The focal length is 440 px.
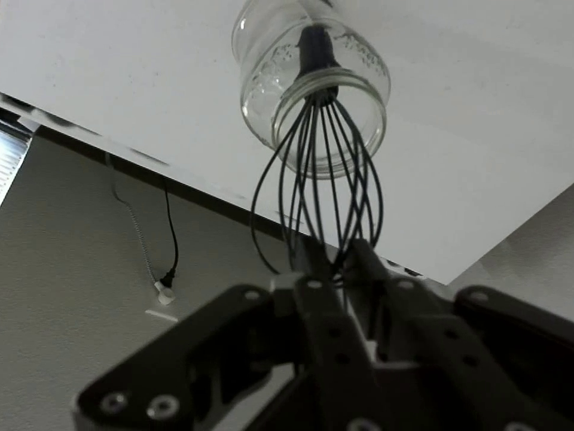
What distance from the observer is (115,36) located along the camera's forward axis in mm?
349

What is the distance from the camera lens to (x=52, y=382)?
65.8 centimetres

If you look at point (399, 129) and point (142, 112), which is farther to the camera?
point (399, 129)

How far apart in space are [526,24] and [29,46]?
42.7 cm

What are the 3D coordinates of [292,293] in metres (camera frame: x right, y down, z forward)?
(0.002, 0.023, 0.131)

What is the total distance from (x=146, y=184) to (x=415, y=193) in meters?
0.74

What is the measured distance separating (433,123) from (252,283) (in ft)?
2.24

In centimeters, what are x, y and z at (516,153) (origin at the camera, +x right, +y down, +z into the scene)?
(25.3, -6.9, 50.4)

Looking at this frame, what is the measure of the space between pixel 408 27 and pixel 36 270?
0.71 metres

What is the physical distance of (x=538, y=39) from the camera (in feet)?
1.38

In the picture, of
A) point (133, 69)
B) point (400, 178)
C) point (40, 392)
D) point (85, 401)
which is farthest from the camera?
point (40, 392)

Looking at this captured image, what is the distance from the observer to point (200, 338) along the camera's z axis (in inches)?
3.94

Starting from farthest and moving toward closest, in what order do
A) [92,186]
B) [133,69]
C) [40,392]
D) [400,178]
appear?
[92,186]
[40,392]
[400,178]
[133,69]

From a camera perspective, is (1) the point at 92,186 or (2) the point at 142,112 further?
(1) the point at 92,186

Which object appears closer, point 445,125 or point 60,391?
point 445,125

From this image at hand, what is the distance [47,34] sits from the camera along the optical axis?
0.34 metres

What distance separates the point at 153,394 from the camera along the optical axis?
0.08m

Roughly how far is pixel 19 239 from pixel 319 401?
0.86m

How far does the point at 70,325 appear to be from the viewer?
72.9 centimetres

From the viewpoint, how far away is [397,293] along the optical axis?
126 millimetres

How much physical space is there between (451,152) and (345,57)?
29.0cm

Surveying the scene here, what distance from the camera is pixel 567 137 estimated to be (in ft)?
1.64

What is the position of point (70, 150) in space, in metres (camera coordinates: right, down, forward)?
(-0.507, -0.152, 0.999)
